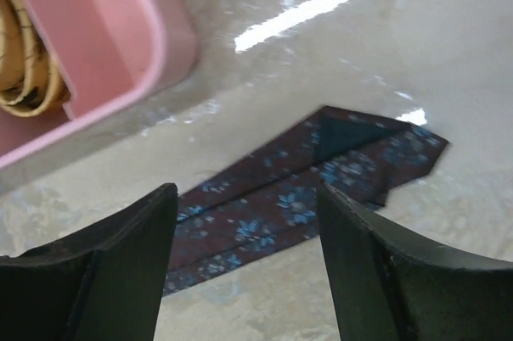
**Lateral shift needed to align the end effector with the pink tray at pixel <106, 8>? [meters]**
0.089 meters to the left, roughly.

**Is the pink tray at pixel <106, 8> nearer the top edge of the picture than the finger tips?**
Yes.

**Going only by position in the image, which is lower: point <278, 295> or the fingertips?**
Point <278, 295> is lower in the image.

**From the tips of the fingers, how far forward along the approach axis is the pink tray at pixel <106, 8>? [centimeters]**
It's 12.3 centimeters.

